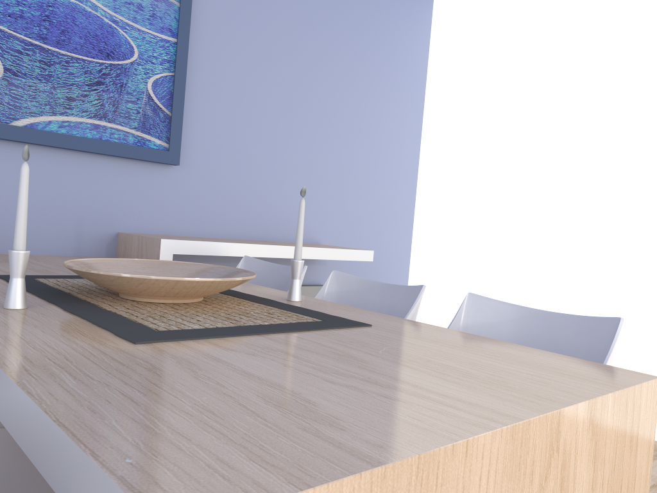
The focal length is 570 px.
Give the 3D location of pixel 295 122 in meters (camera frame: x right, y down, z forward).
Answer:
(-0.20, -0.73, 3.38)

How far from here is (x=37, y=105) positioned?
2.38m

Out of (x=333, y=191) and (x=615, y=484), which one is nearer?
(x=615, y=484)

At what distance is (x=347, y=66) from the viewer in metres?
3.62

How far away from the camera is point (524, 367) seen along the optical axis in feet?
3.46

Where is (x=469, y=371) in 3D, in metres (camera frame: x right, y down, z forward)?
(0.25, 0.22, 0.99)

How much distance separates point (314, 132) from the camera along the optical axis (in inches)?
137

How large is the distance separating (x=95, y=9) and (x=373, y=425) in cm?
248

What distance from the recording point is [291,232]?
11.3 ft

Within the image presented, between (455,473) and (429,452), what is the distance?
6 centimetres

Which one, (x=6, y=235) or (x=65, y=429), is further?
(x=6, y=235)

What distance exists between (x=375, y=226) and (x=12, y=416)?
130 inches

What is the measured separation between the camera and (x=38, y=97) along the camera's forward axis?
2.38m

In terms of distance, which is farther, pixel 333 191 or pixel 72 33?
pixel 333 191

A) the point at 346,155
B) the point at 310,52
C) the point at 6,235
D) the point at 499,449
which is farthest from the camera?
the point at 346,155

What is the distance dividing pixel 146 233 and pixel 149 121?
1.78 feet

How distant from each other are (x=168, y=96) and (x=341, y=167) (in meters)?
1.25

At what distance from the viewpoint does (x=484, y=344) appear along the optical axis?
1.26 metres

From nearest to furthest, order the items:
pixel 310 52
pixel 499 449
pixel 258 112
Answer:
pixel 499 449 < pixel 258 112 < pixel 310 52

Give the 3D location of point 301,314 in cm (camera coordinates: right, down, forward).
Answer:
(-7, 17, 144)

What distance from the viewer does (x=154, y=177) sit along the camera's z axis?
9.27 feet

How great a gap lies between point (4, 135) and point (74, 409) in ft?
6.78

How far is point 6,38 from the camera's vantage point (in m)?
2.29
